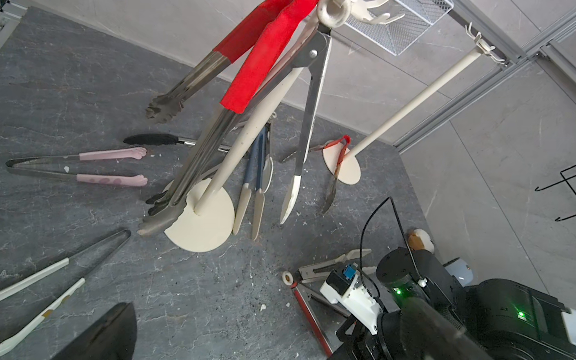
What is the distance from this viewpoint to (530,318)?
0.30 metres

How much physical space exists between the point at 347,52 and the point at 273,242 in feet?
1.64

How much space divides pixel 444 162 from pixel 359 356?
2.484 feet

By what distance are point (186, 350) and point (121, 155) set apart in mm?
305

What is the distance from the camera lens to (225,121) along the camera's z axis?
246 millimetres

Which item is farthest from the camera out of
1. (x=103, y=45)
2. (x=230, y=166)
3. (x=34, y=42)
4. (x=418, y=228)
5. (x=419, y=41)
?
(x=418, y=228)

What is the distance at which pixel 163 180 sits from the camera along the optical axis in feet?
1.57

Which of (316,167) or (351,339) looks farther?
(316,167)

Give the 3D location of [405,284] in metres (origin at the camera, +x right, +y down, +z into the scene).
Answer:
(0.138, 0.115, 0.343)

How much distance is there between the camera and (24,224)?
341mm

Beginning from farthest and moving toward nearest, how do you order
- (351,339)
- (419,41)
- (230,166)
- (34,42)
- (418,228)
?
(418,228)
(419,41)
(34,42)
(351,339)
(230,166)

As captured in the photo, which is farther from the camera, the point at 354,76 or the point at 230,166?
the point at 354,76

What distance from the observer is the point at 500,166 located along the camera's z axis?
2.701ft

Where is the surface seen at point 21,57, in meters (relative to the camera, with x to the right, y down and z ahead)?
(-0.463, -0.199, 0.430)

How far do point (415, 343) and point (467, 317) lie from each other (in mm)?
312

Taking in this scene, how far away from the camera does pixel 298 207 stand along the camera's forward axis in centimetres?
63.1

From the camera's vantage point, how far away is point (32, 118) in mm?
400

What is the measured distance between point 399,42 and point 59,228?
0.70 m

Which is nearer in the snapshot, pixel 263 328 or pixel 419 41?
pixel 263 328

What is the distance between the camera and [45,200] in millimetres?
365

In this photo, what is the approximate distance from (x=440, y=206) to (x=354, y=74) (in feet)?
1.65

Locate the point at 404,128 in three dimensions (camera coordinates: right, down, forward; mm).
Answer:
(419, -179, 1018)

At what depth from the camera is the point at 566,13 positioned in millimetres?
718
